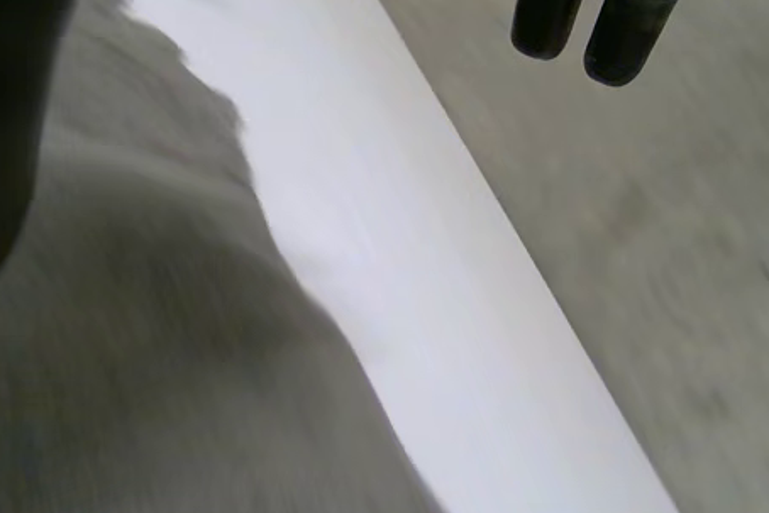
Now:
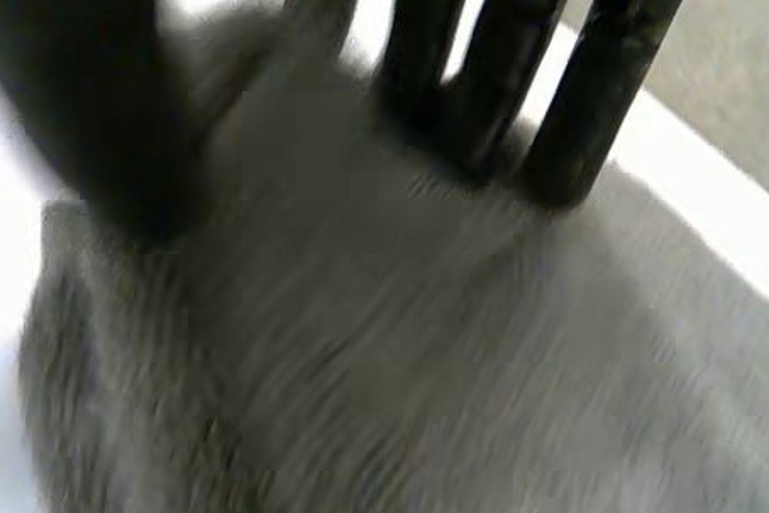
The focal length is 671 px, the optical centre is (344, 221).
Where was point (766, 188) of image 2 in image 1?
[436, 92]
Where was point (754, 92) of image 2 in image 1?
[448, 6]
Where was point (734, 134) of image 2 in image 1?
[425, 40]
